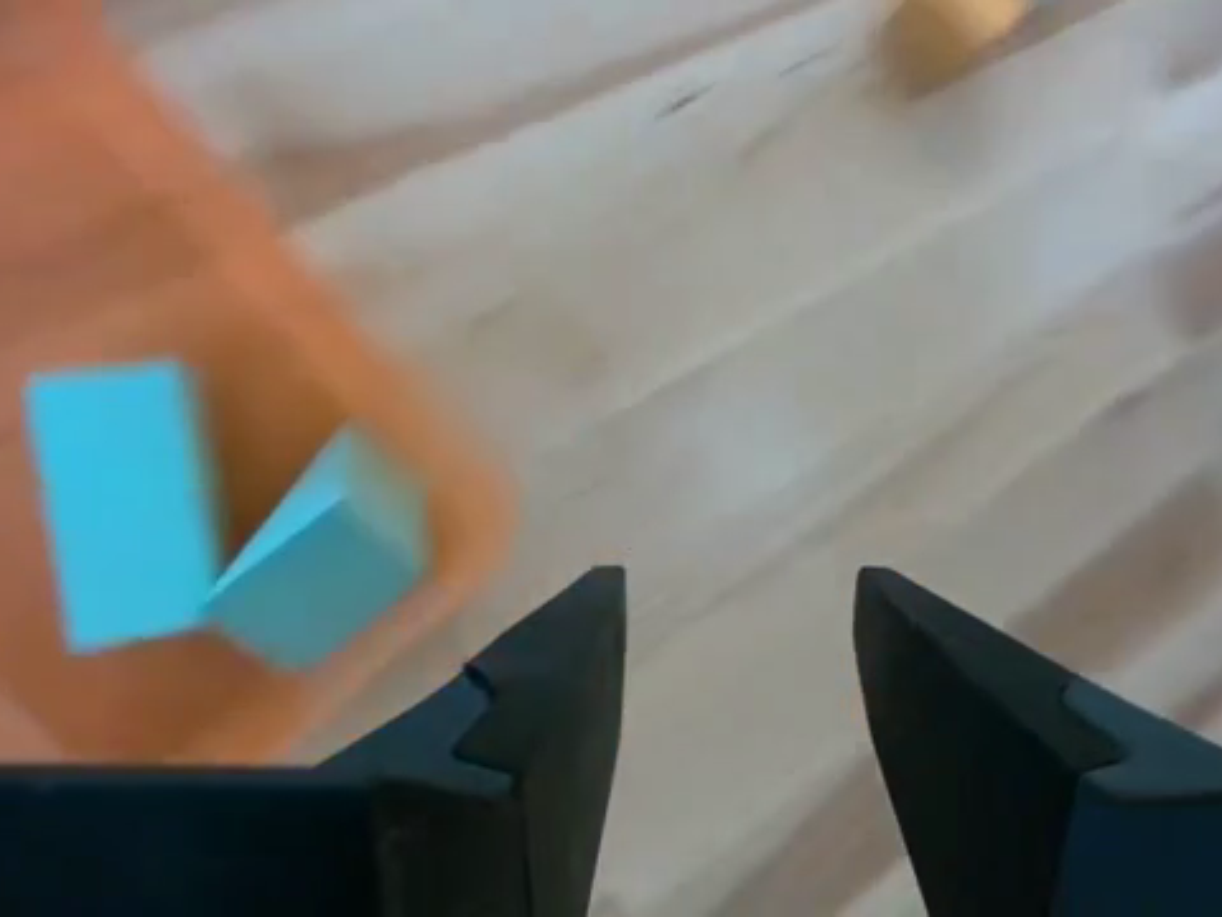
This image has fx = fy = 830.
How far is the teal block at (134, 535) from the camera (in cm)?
18.6
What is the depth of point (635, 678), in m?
0.25
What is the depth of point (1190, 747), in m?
0.06
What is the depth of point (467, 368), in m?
0.24
